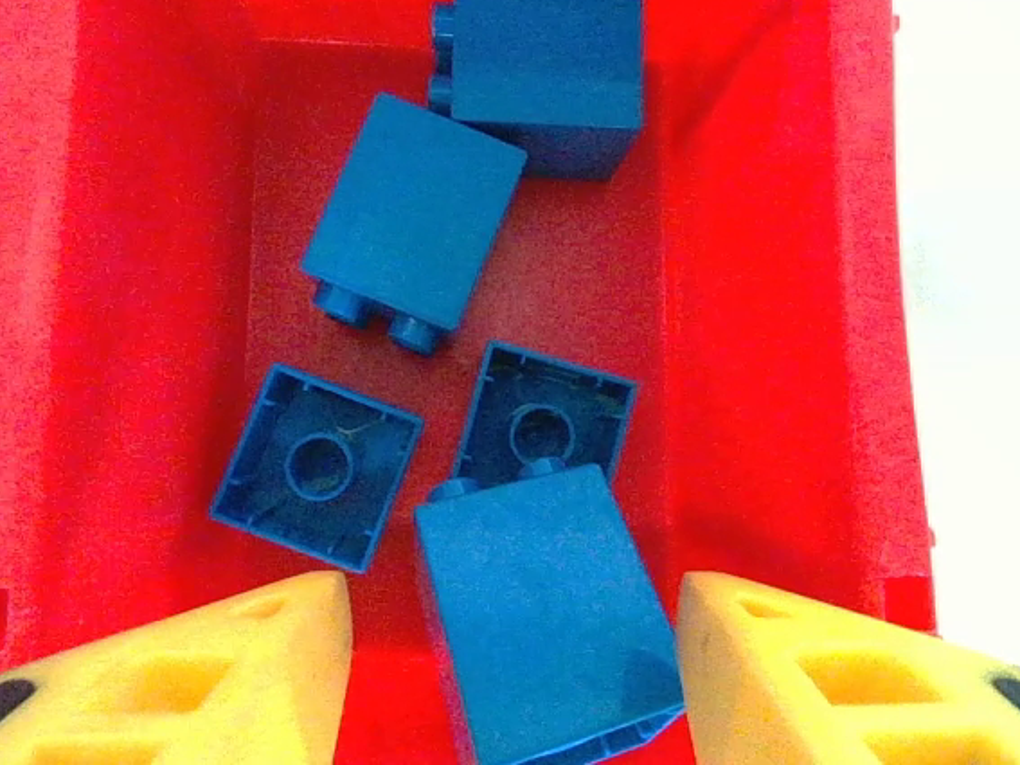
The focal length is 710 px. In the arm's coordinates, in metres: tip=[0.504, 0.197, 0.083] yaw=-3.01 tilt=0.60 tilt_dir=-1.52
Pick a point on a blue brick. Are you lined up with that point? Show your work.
Blue brick: at (547, 621)
Where the gripper would land, going straight down: (510, 590)
Gap right in the image ≈ 0.006 m
Gap up in the image ≈ -0.004 m
Image right, in the arm's axes = (cos(yaw), sin(yaw)) = (cos(-3.01), sin(-3.01)) = (-0.991, -0.131)
Image up, in the arm's axes = (-sin(yaw), cos(yaw)) = (0.131, -0.991)
Move = gap right × image right + gap up × image up = 0.006 × (-0.991, -0.131) + (-0.004) × (0.131, -0.991) = (-0.006, 0.003) m
New position = tip + move = (0.504, 0.197) + (-0.006, 0.003) = (0.498, 0.200) m
Length of the move = √((-0.006)² + 0.003²) = 0.007 m
Lined up (within 0.02 m)? 0.007 < 0.02, so yes
